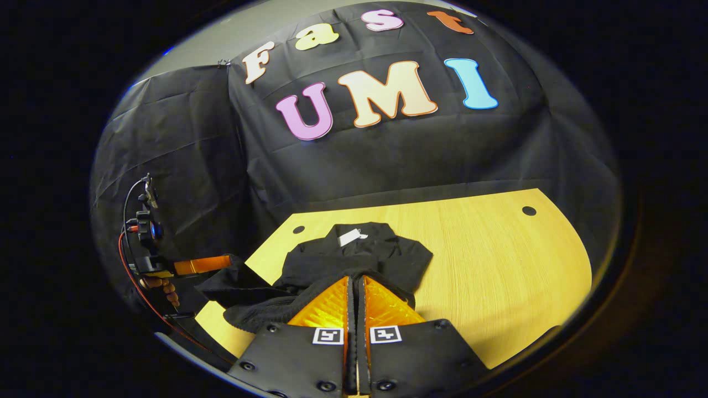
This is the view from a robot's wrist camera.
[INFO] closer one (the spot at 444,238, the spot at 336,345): spot at 336,345
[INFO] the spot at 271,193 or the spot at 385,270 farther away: spot at 271,193
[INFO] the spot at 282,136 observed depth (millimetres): 804
